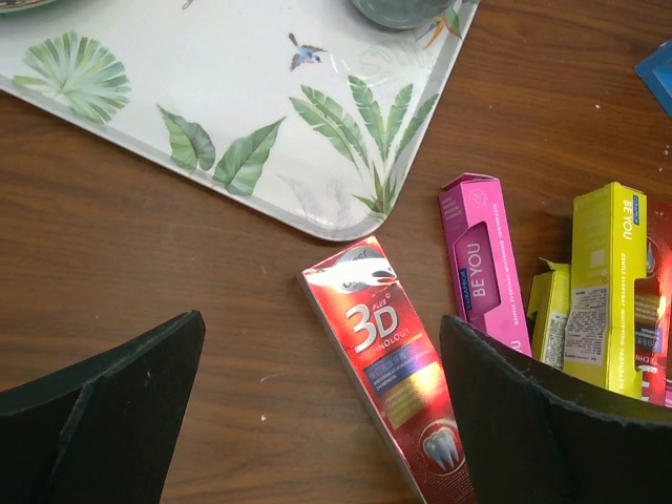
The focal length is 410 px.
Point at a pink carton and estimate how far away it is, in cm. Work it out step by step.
Position in the image: (488, 299)
Opposite edges: (452, 273), (513, 261)
Apparent span = √((513 − 452)² + (273 − 261)²) = 62 px
Physical span ≈ 4.5 cm
Distance from the camera = focal length × physical span / apparent span = 410 × 4.5 / 62 = 29.8 cm
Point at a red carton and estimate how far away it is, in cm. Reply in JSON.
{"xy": [383, 345], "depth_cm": 26.8}
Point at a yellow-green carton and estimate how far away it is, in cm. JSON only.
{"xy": [610, 214], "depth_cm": 28.0}
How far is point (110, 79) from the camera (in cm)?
28.4
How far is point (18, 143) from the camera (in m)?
0.273
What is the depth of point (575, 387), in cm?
8.2
